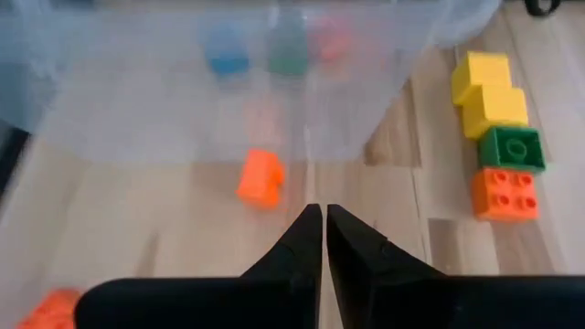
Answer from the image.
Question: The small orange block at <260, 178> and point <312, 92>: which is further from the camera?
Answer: Point <312, 92>

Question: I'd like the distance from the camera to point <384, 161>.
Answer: 23.2 cm

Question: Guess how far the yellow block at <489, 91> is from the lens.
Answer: 21.9 cm

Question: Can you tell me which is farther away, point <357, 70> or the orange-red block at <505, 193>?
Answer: Point <357, 70>

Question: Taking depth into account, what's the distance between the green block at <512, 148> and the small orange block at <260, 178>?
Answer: 18.0 cm

